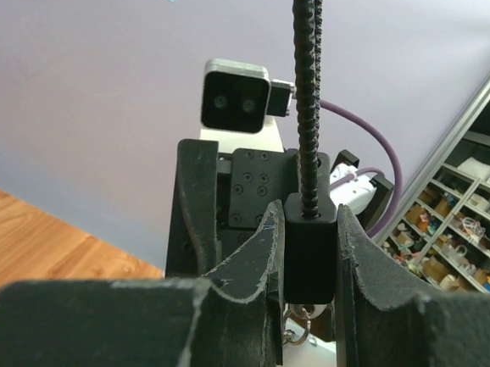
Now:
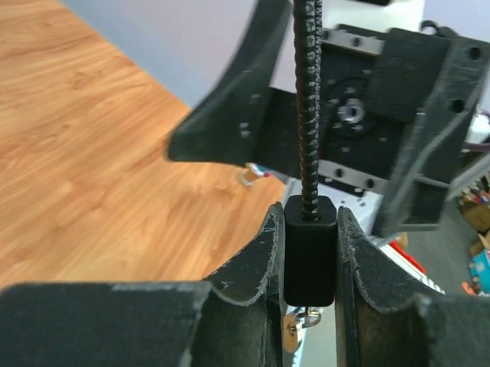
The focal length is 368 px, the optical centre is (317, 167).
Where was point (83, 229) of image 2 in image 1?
out of view
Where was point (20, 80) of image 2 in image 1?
out of view
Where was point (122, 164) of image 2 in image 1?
hidden
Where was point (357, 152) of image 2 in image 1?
hidden
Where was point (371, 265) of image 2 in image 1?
on the gripper
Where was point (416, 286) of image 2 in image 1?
on the gripper
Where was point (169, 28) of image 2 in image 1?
[49, 151]
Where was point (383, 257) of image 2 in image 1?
on the gripper
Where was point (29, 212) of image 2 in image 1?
out of view
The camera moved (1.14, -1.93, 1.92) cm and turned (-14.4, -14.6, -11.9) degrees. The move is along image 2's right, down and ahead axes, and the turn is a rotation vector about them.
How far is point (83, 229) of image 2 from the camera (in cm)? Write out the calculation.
Match in image 1: out of view, so can't triangulate
Depth ~ 47.2 cm
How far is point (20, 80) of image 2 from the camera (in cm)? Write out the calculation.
Match in image 1: out of view, so can't triangulate
Depth ~ 55.1 cm
